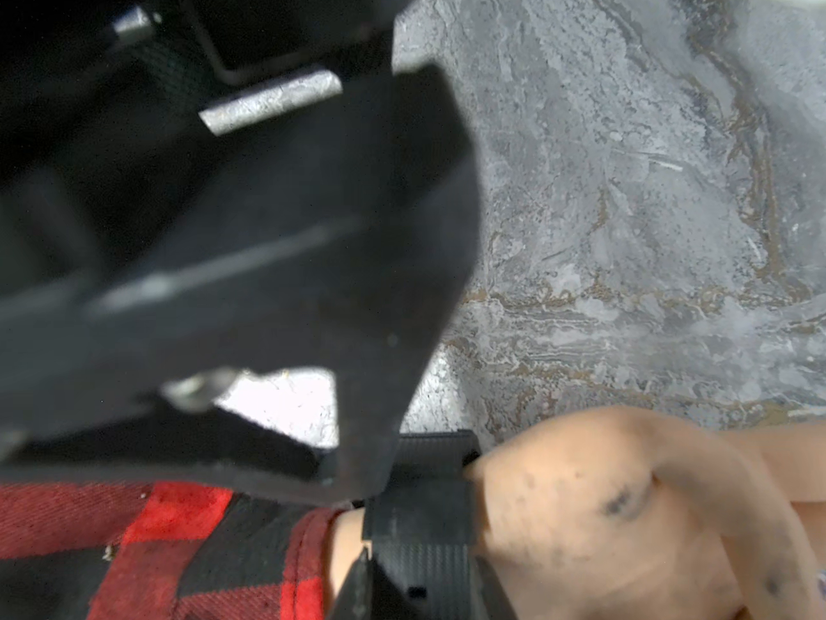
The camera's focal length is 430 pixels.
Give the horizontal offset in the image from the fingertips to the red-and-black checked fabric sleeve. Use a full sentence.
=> Taken left-right from the claw, the red-and-black checked fabric sleeve is located 0.108 meters left.
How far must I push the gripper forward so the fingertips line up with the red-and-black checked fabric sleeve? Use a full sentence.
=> Only counting the approach direction, the red-and-black checked fabric sleeve is forward of the fingertip plane by 0.020 meters.
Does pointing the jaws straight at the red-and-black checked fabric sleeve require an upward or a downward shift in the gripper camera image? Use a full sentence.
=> For the fingers to point right at the red-and-black checked fabric sleeve, the wrist-cam view says move down.
